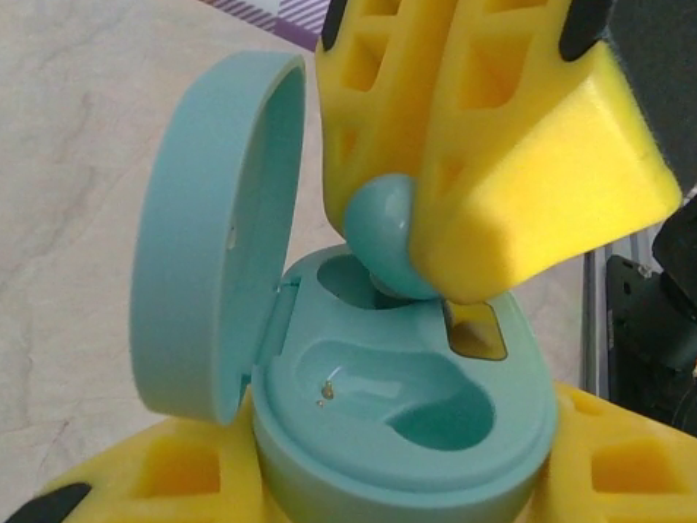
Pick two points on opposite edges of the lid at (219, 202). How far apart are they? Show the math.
Actual size ≈ 4.1 cm
Opposite edges: (183, 415), (245, 53)
Size in pixels = √((245 - 183)² + (415 - 53)²) = 367 px
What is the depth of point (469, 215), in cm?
7.4
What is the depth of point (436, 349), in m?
0.078
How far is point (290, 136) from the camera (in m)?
0.093
